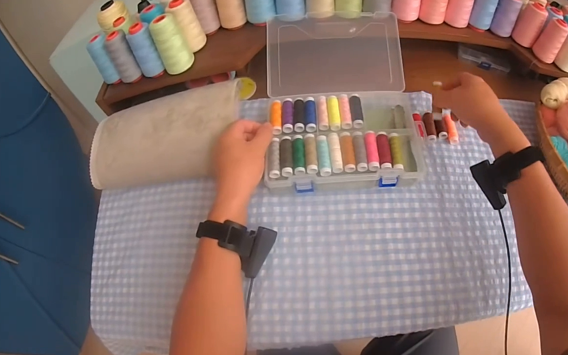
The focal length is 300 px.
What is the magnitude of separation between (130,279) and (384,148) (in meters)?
0.45

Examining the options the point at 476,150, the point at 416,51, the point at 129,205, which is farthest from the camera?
the point at 416,51

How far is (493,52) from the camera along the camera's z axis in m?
0.59

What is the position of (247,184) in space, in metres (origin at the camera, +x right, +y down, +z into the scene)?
(-0.048, 0.008, 0.391)

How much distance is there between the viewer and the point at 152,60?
465 millimetres

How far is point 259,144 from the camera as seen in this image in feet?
1.37

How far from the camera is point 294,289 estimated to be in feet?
1.27

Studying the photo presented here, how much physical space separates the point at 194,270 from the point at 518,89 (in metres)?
0.76

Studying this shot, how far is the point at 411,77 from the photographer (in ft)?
1.74

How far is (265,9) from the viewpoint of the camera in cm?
49.8

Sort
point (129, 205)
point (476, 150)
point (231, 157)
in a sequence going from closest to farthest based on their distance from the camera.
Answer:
point (231, 157), point (476, 150), point (129, 205)

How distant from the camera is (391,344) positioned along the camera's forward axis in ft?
1.97

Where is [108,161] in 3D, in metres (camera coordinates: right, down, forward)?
(-0.307, -0.038, 0.459)

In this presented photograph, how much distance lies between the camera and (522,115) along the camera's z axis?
1.560 ft

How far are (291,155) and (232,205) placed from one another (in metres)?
0.12

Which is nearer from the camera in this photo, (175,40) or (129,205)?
(175,40)

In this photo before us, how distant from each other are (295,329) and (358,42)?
47.5 centimetres

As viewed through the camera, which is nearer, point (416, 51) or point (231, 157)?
point (231, 157)

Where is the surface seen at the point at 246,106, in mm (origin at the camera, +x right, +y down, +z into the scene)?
(-71, -131, 545)

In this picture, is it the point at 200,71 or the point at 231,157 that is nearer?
the point at 231,157

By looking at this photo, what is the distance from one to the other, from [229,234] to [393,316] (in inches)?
9.43

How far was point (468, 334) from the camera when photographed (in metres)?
0.87

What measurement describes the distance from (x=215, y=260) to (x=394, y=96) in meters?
0.41
